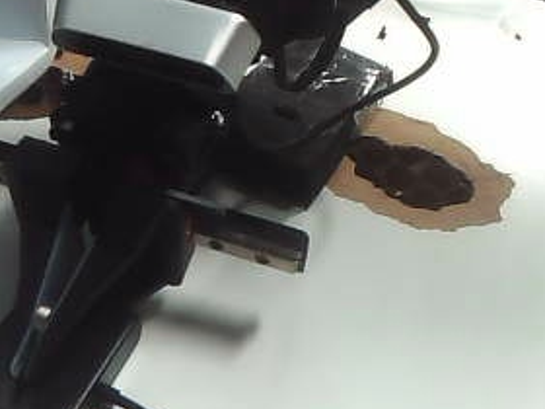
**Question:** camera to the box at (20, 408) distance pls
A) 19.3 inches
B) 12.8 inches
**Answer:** B) 12.8 inches

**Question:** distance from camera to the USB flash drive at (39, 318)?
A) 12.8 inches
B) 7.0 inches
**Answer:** A) 12.8 inches

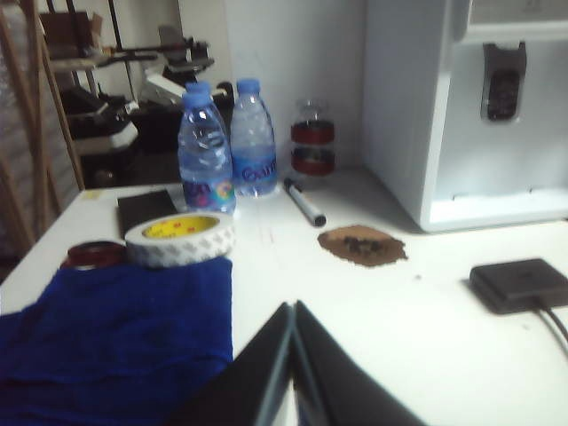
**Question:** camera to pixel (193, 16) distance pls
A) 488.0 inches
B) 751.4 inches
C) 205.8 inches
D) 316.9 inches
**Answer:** C) 205.8 inches

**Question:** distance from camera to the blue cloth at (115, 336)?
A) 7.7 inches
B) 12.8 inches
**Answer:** B) 12.8 inches

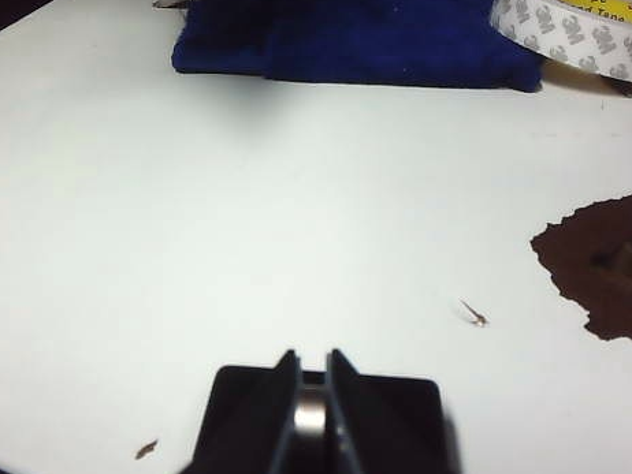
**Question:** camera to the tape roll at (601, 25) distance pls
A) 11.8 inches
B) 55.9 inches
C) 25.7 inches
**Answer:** A) 11.8 inches

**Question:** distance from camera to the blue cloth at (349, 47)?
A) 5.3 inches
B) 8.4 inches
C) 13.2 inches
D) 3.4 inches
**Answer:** C) 13.2 inches

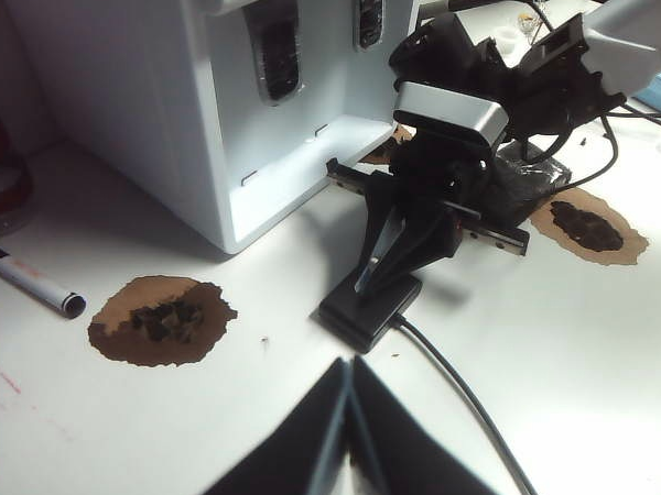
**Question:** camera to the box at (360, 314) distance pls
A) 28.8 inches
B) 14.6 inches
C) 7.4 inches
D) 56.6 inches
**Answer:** B) 14.6 inches

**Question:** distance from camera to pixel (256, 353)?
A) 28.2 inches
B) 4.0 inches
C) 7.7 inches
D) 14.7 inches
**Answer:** D) 14.7 inches

